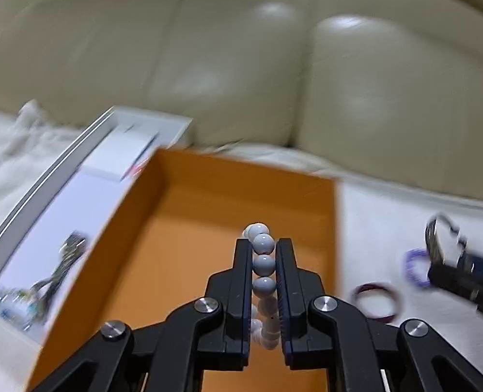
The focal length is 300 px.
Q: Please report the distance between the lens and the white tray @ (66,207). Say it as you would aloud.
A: thirty-two centimetres
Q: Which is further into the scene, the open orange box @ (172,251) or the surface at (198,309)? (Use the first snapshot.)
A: the open orange box @ (172,251)
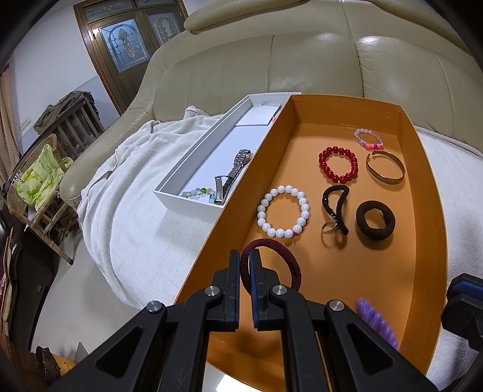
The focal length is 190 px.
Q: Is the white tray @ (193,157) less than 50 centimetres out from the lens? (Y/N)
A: Y
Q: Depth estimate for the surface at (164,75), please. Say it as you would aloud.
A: fifty-seven centimetres
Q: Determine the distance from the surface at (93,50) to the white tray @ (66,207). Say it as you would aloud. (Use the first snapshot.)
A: twenty-nine centimetres
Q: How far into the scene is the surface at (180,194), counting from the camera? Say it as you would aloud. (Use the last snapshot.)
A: twenty-eight centimetres
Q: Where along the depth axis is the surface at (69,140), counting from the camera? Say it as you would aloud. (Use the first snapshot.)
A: forty-two centimetres
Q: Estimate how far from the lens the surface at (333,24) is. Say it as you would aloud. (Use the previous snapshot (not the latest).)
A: forty-three centimetres
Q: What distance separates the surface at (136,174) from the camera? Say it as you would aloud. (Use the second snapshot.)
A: thirty-six centimetres
